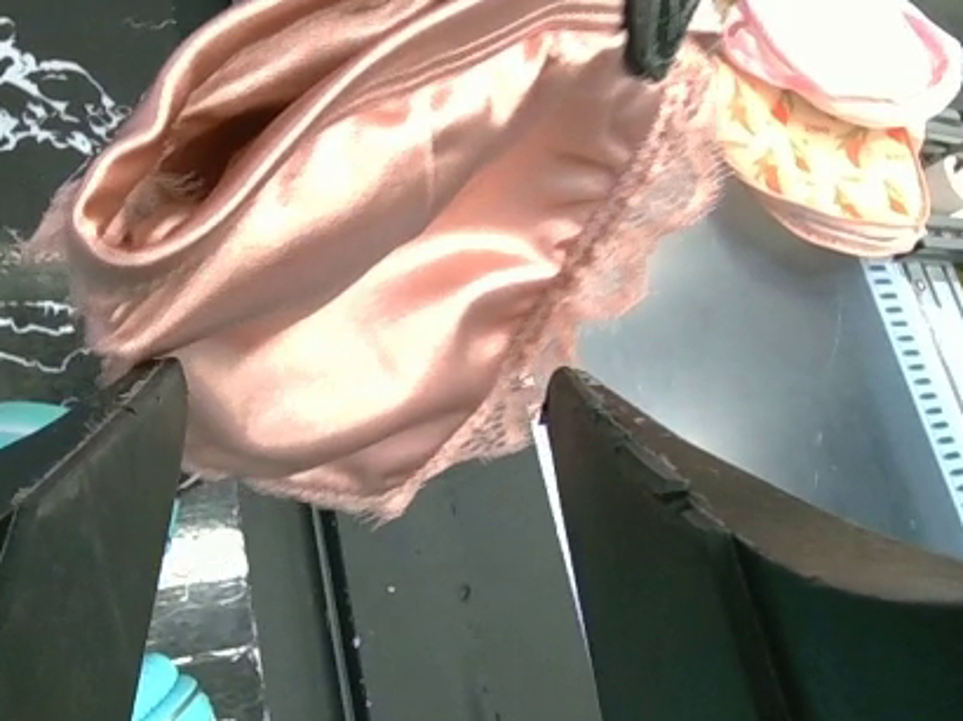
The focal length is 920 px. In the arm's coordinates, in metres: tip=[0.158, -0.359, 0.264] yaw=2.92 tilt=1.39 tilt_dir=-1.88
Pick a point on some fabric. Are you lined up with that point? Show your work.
Fabric: at (369, 203)
Spot straight below the gripper: (328, 421)
Offset right in the image ≈ -0.008 m (as if seen from straight overhead; perspective puts the point's pixel right of the landing spot)
Offset up in the image ≈ 0.025 m
Image right, in the arm's axes = (cos(yaw), sin(yaw)) = (cos(2.92), sin(2.92)) = (-0.976, 0.220)
Image up, in the arm's axes = (-sin(yaw), cos(yaw)) = (-0.220, -0.976)
Move = offset right · image right + offset up · image up = -0.008 · (-0.976, 0.220) + 0.025 · (-0.220, -0.976) = (0.002, -0.026) m
New position = tip + move = (0.158, -0.359) + (0.002, -0.026) = (0.160, -0.385) m
Length of the move = √(0.002² + (-0.026)²) = 0.026 m
Lined up (within 0.02 m)? 0.026 ≥ 0.02, so no
